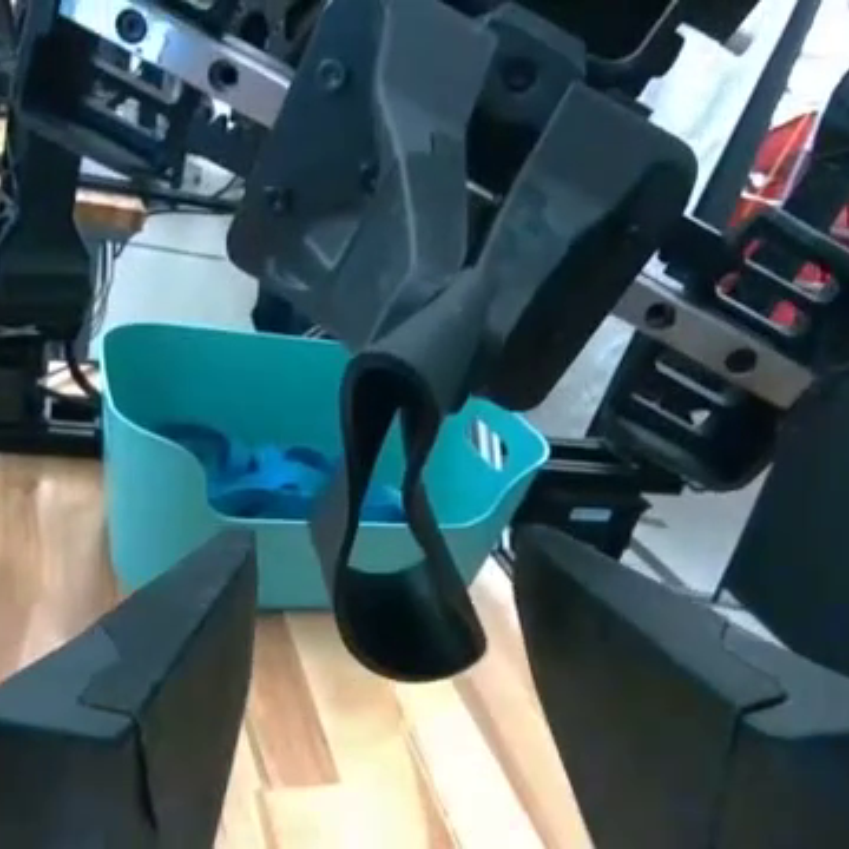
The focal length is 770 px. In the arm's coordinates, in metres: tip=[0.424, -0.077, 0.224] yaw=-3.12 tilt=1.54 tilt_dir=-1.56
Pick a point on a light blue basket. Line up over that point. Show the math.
Light blue basket: pixel (156, 449)
Going straight down, the gripper lands at: (396, 564)
Gap right in the picture ≈ -0.075 m
Gap up in the picture ≈ 0.268 m
Picture right, in the arm's axes = (cos(yaw), sin(yaw)) = (cos(-3.12), sin(-3.12)) = (-1.000, -0.022)
Picture up, in the arm's axes = (-sin(yaw), cos(yaw)) = (0.022, -1.000)
Move = gap right × picture right + gap up × picture up = -0.075 × (-1.000, -0.022) + 0.268 × (0.022, -1.000) = (0.081, -0.266) m
Goal = tip + move = (0.424, -0.077) + (0.081, -0.266) = (0.505, -0.343) m
Length of the move = √(0.081² + (-0.266)²) = 0.278 m
Lined up to begin with (within 0.02 m)? 0.278 ≥ 0.02, so no
